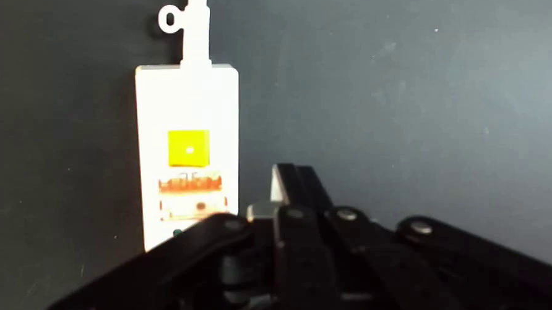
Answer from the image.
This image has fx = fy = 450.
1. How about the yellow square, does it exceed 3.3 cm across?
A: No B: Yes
A
